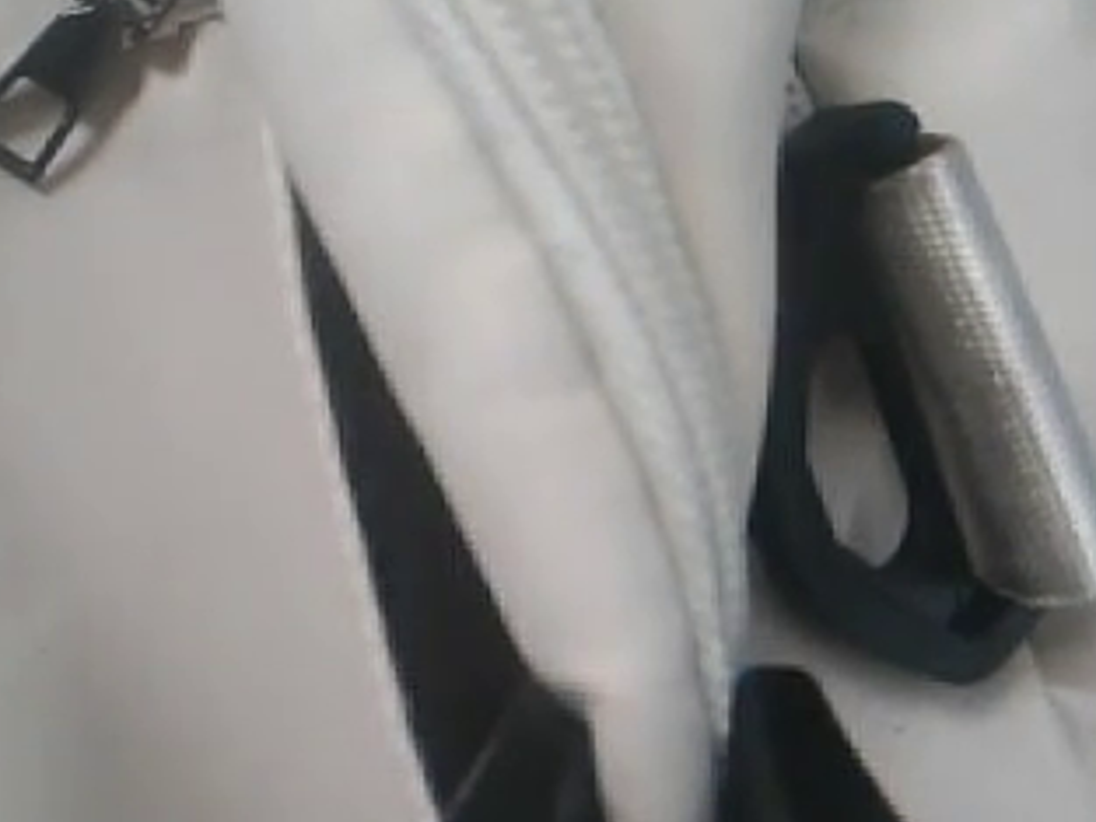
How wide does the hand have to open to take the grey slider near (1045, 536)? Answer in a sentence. The grey slider near (1045, 536) is roughly 1.1 centimeters across.
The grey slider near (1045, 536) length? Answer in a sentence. The object referred to as the grey slider near (1045, 536) is roughly 4.0 centimeters long.
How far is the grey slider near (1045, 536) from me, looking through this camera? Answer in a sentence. The depth of the grey slider near (1045, 536) is 14.4 centimeters.
